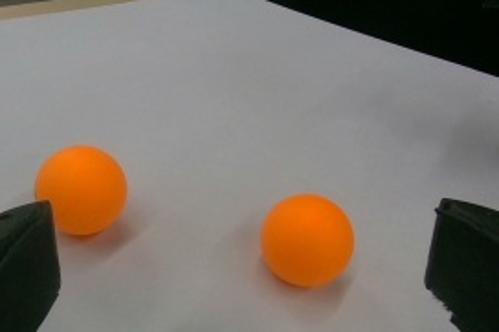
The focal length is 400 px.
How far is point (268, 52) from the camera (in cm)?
40.6
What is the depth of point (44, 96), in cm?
28.1
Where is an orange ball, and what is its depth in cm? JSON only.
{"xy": [81, 177], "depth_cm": 16.6}
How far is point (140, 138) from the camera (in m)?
0.256
